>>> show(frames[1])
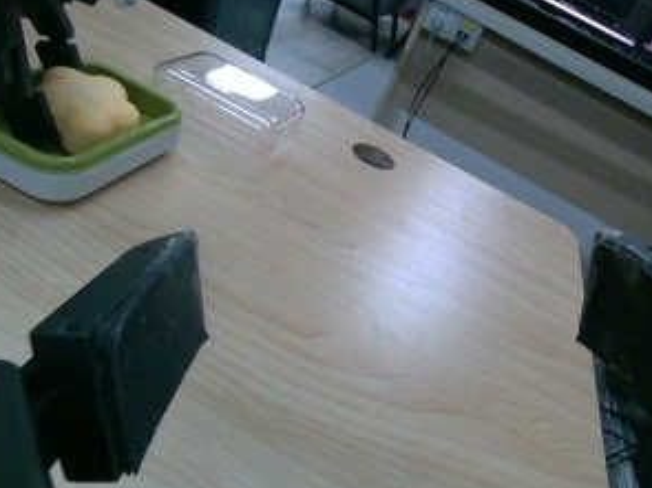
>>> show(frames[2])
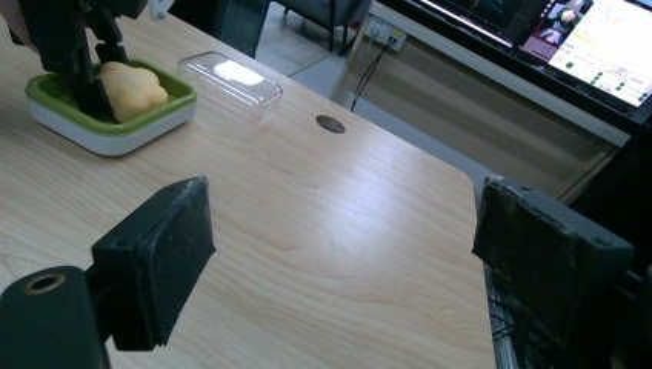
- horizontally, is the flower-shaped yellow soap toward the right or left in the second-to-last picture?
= left
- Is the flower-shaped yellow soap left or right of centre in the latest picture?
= left
